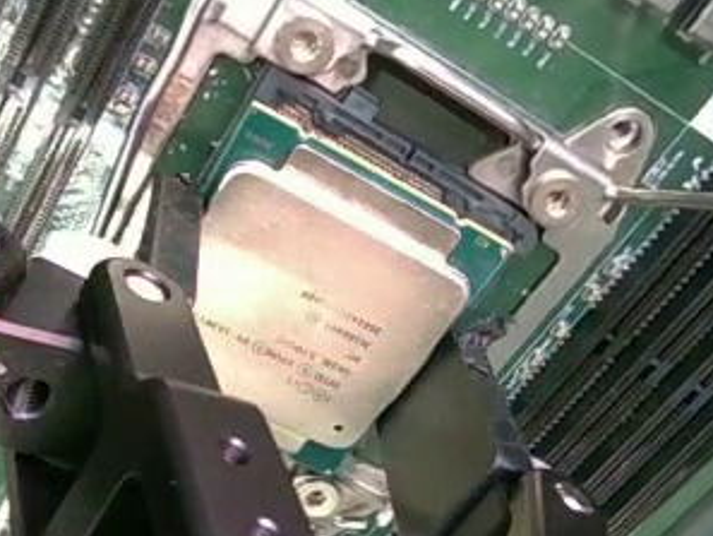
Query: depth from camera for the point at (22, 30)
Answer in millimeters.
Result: 139
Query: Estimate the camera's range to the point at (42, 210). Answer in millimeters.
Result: 151
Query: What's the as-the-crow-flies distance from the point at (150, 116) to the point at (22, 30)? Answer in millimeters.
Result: 23
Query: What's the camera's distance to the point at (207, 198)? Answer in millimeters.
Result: 149
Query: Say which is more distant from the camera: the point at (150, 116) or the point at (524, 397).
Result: point at (524, 397)
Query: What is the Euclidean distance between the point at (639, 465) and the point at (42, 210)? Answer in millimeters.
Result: 119
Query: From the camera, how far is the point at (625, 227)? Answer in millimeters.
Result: 164
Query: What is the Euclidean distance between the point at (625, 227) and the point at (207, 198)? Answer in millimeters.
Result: 69
